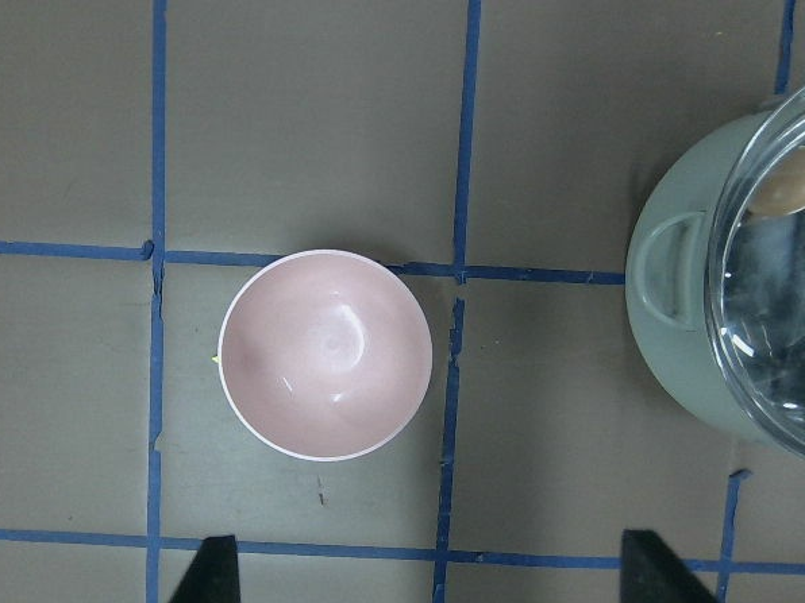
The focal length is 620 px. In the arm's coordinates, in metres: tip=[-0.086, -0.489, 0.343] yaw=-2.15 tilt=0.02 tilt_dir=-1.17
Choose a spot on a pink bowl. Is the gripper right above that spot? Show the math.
Pink bowl: pixel (326, 350)
Going straight down, the gripper lands at: (389, 360)
Offset right in the image ~ -0.049 m
Offset up in the image ~ 0.007 m
Image right, in the arm's axes = (cos(yaw), sin(yaw)) = (cos(-2.15), sin(-2.15)) = (-0.547, -0.837)
Image up, in the arm's axes = (-sin(yaw), cos(yaw)) = (0.837, -0.547)
Move = offset right * image right + offset up * image up = -0.049 * (-0.547, -0.837) + 0.007 * (0.837, -0.547) = (0.033, 0.037) m
Goal = tip + move = (-0.086, -0.489) + (0.033, 0.037) = (-0.053, -0.452) m
Length of the move = sqrt(0.033**2 + 0.037**2) = 0.050 m
Lined up (within 0.02 m)? 0.050 >= 0.02, so no
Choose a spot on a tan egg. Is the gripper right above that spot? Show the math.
Tan egg: pixel (780, 196)
Going straight down, the gripper lands at: (389, 360)
Offset right in the image ~ 0.267 m
Offset up in the image ~ 0.118 m
Image right, in the arm's axes = (cos(yaw), sin(yaw)) = (cos(-2.15), sin(-2.15)) = (-0.547, -0.837)
Image up, in the arm's axes = (-sin(yaw), cos(yaw)) = (0.837, -0.547)
Move = offset right * image right + offset up * image up = 0.267 * (-0.547, -0.837) + 0.118 * (0.837, -0.547) = (-0.047, -0.288) m
Goal = tip + move = (-0.086, -0.489) + (-0.047, -0.288) = (-0.133, -0.777) m
Length of the move = sqrt((-0.047)**2 + (-0.288)**2) = 0.292 m
Lined up (within 0.02 m)? 0.292 >= 0.02, so no
